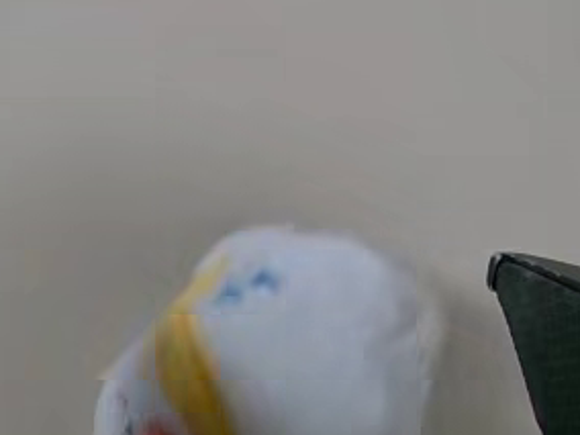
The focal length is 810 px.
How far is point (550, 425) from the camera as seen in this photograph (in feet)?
0.331

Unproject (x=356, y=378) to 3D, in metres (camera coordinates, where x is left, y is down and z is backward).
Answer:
(-0.010, 0.025, -0.129)

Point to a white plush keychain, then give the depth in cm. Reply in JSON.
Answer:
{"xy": [266, 409], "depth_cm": 12.5}

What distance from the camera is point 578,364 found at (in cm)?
9.3

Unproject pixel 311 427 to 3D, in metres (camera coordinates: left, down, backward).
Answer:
(-0.003, 0.032, -0.126)

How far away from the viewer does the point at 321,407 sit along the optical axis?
0.126 meters

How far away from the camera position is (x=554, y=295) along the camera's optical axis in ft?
0.325

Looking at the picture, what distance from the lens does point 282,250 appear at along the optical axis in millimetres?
145

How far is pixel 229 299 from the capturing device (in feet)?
0.447

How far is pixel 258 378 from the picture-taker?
0.127 m

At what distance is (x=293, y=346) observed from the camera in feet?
0.426
